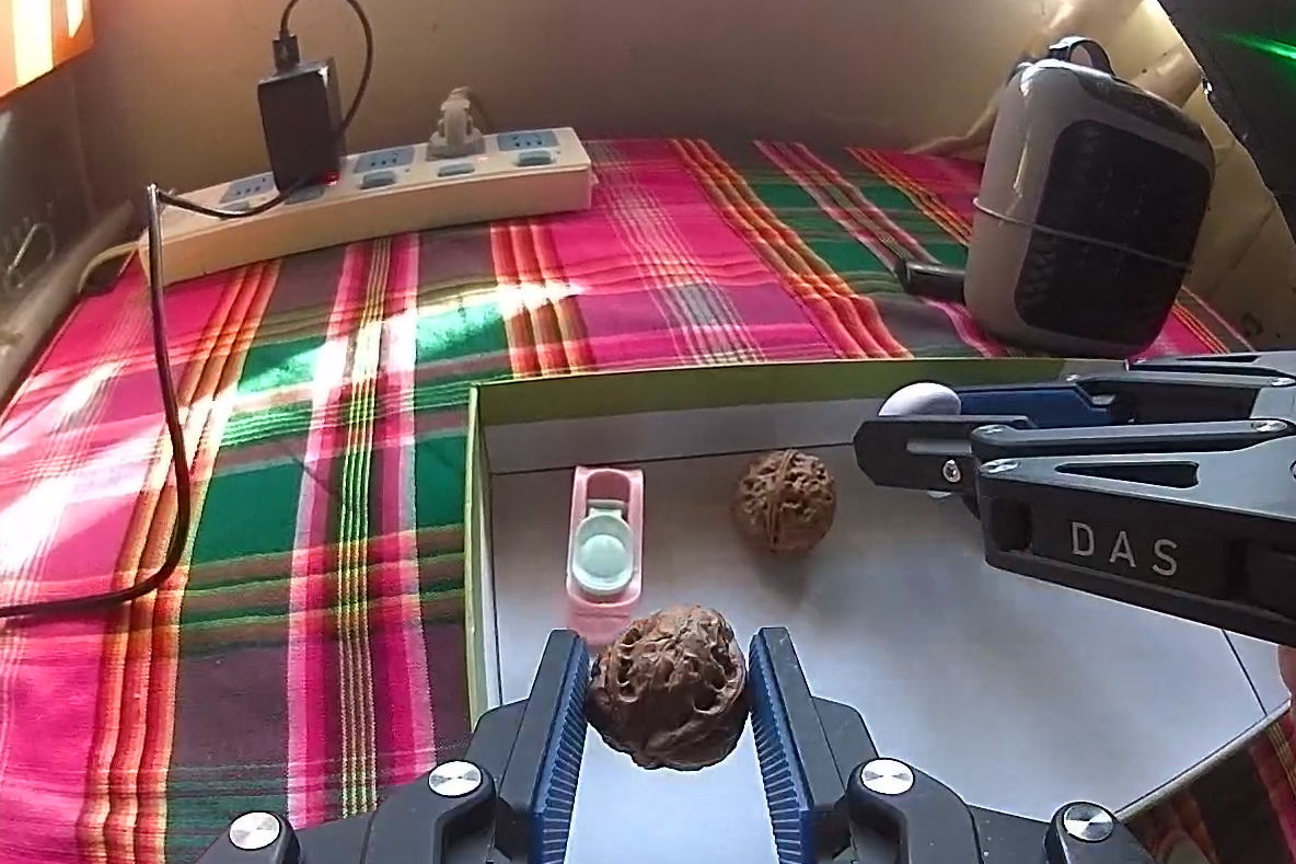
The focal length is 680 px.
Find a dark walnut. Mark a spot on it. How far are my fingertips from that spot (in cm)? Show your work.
Where the fingertips would meet: at (665, 653), depth ≈ 13.1 cm
Dark walnut: at (669, 698), depth ≈ 10.5 cm
Ahead = object depth - fingertip depth = 10.5 - 13.1 = -2.6 cm
Right of the fingertips ≈ 0.1 cm
Down from the fingertips ≈ 0.1 cm
Distance = √(ahead² + right² + down²) = √((-2.6)² + 0.1² + 0.1²) = 2.6 cm
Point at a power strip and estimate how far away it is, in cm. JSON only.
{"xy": [404, 194], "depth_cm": 30.0}
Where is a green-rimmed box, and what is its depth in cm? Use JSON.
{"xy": [475, 566], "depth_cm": 14.3}
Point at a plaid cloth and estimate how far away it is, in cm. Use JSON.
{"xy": [284, 413], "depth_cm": 21.6}
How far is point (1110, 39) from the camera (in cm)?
38.9
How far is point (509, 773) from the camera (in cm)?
8.1
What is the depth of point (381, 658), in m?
0.158
